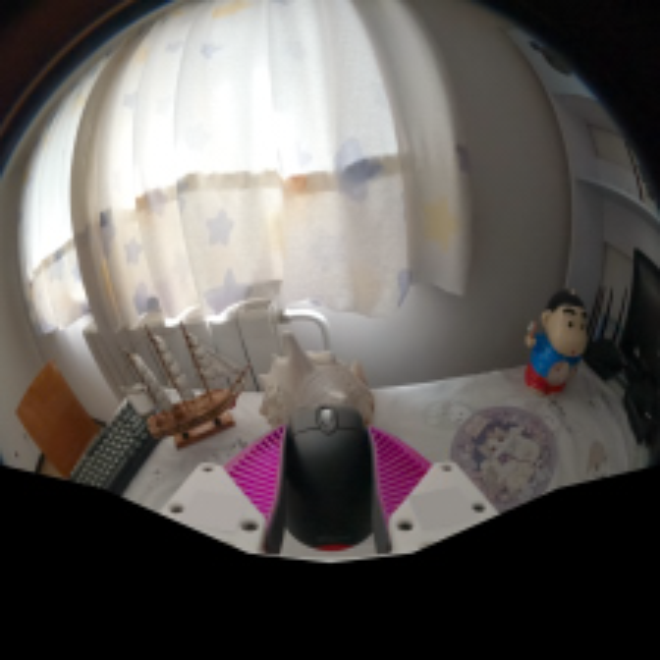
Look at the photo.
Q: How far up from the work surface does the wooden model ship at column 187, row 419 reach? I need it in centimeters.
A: Approximately 20.2 cm
